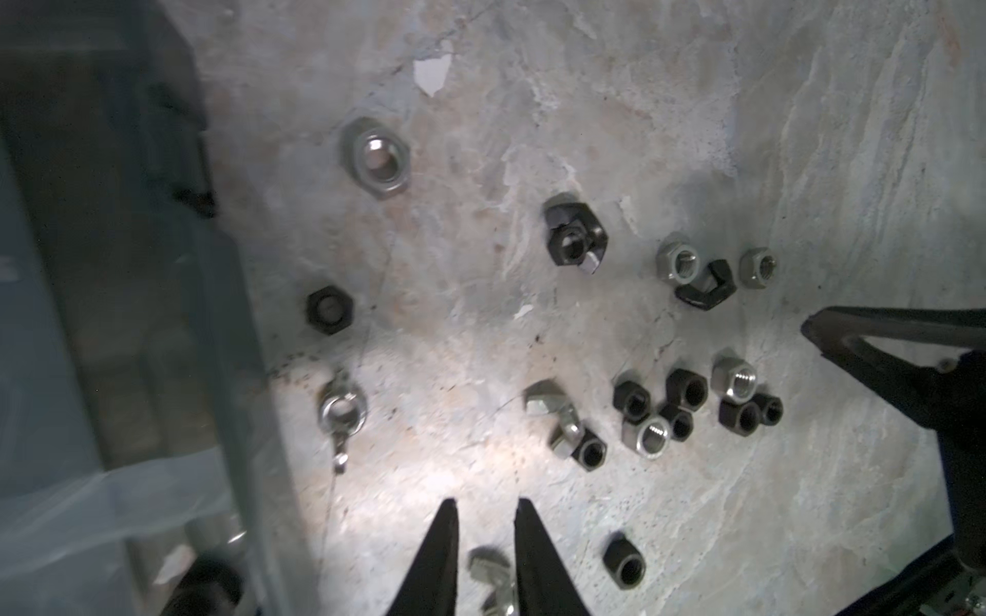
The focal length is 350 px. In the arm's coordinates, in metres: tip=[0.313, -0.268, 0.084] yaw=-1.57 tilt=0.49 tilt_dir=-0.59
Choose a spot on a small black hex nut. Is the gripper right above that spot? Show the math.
Small black hex nut: at (330, 302)
Where the gripper would land: (437, 415)
Offset right in the picture ≈ -0.047 m
Offset up in the picture ≈ 0.053 m
Picture right, in the arm's axes = (cos(yaw), sin(yaw)) = (cos(-1.57), sin(-1.57)) = (0.001, -1.000)
Picture up, in the arm's axes = (-sin(yaw), cos(yaw)) = (1.000, 0.001)
Move = offset right * picture right + offset up * picture up = -0.047 * (0.001, -1.000) + 0.053 * (1.000, 0.001) = (0.053, 0.047) m
Goal = tip + move = (0.313, -0.268) + (0.053, 0.047) = (0.366, -0.221) m
Distance to move = sqrt(0.053^2 + 0.047^2) = 0.071 m
Lined up (within 0.02 m)? 0.071 >= 0.02, so no
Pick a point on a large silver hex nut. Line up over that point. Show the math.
Large silver hex nut: at (375, 150)
Where the gripper would land: (437, 415)
Offset right in the picture ≈ -0.027 m
Offset up in the picture ≈ 0.114 m
Picture right, in the arm's axes = (cos(yaw), sin(yaw)) = (cos(-1.57), sin(-1.57)) = (0.001, -1.000)
Picture up, in the arm's axes = (-sin(yaw), cos(yaw)) = (1.000, 0.001)
Move = offset right * picture right + offset up * picture up = -0.027 * (0.001, -1.000) + 0.114 * (1.000, 0.001) = (0.114, 0.027) m
Goal = tip + move = (0.313, -0.268) + (0.114, 0.027) = (0.427, -0.241) m
Distance to move = sqrt(0.114^2 + 0.027^2) = 0.117 m
Lined up before the move (within 0.02 m)? 0.117 >= 0.02, so no
